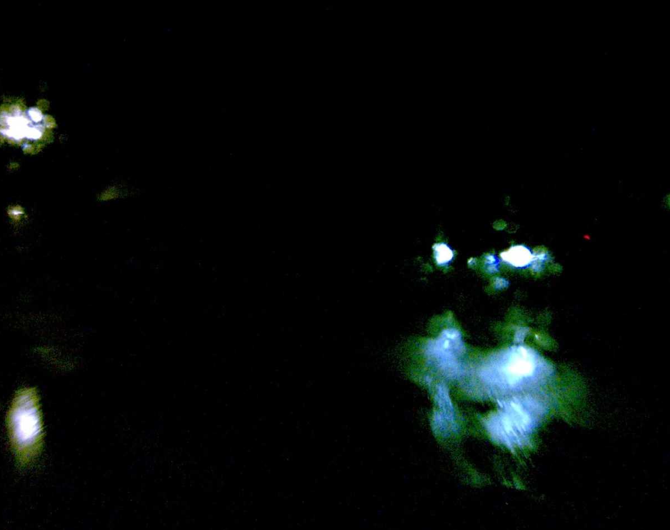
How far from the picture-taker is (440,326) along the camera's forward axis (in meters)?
8.72

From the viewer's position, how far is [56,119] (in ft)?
146

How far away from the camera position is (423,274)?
1565 centimetres

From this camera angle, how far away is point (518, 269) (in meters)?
10.5

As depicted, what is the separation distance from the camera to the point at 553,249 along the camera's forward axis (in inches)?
438

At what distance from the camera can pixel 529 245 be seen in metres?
11.0

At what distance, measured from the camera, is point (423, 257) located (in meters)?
20.7

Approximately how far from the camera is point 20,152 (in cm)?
4674
